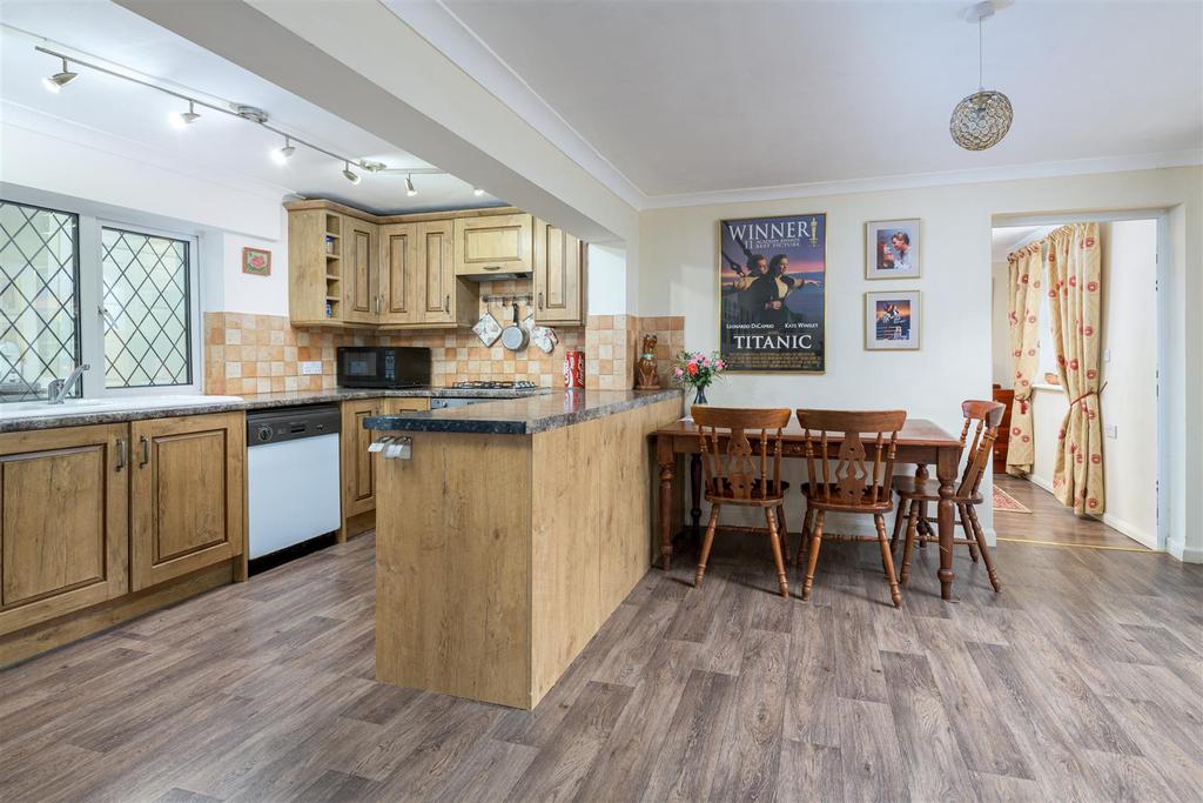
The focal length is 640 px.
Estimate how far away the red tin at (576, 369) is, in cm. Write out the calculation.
Endpoints: (574, 350), (574, 389)
Real size ≈ 27.0 cm
Apparent size = 389 - 350 = 39 px
Distance = focal length * real size / apparent size = 640 * 27.0 / 39 = 443.1 cm
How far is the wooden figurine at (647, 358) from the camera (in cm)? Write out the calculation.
Endpoints: (647, 334), (647, 390)
Real size ≈ 37.7 cm
Apparent size = 390 - 334 = 56 px
Distance = focal length * real size / apparent size = 640 * 37.7 / 56 = 430.9 cm
